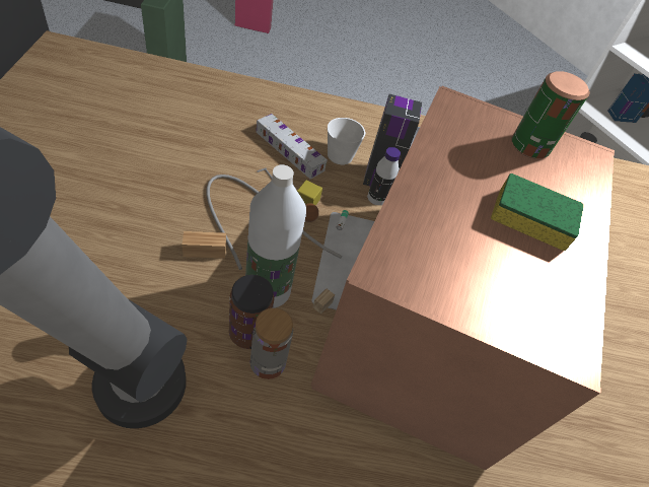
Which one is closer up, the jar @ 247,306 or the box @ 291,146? It looks like the jar is nearer.
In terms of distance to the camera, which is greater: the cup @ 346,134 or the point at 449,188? The cup @ 346,134.
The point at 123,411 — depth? The point at 123,411 sits about 774 mm away.
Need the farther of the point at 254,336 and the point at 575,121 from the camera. The point at 575,121 is more distant.
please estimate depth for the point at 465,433 The depth is 776 mm.
